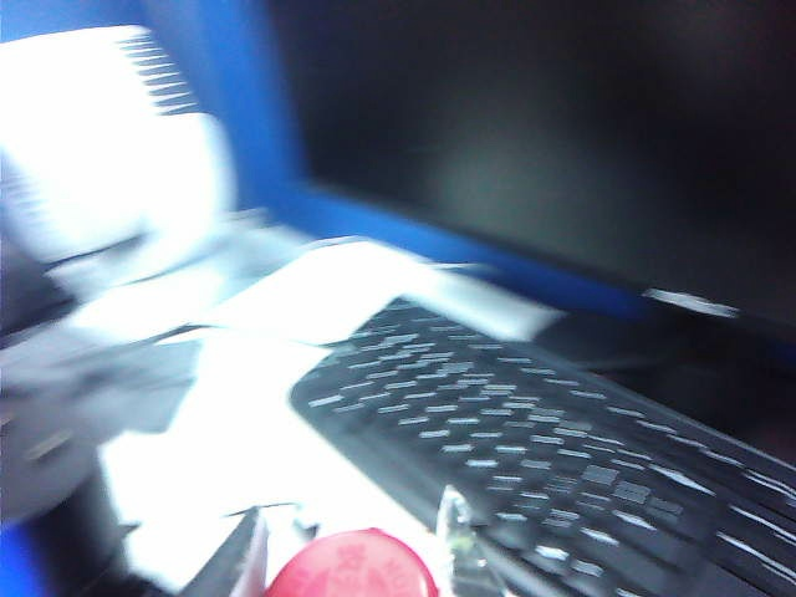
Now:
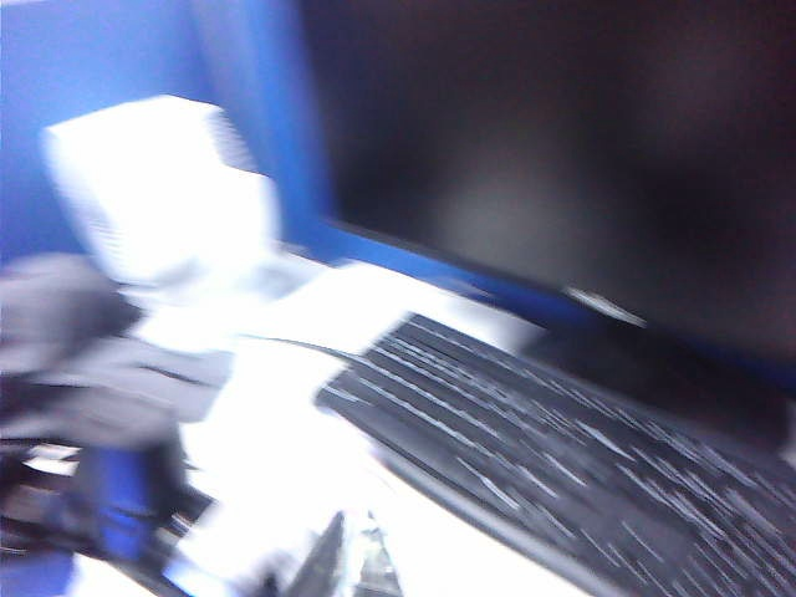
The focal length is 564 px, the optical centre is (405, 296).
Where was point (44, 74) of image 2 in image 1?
out of view
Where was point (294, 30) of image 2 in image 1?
out of view
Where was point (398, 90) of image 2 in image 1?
out of view
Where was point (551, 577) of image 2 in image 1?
out of view
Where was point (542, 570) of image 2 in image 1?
out of view
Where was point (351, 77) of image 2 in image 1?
out of view
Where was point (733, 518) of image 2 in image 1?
out of view
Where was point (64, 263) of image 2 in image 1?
out of view
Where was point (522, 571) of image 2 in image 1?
out of view
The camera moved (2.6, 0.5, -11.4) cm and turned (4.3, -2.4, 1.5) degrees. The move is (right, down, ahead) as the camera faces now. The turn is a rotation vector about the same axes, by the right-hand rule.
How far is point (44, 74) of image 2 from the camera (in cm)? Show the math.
In image 1: out of view, so can't triangulate
Depth ≈ 68.9 cm
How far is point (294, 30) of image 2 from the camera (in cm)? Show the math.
In image 1: out of view, so can't triangulate
Depth ≈ 47.5 cm
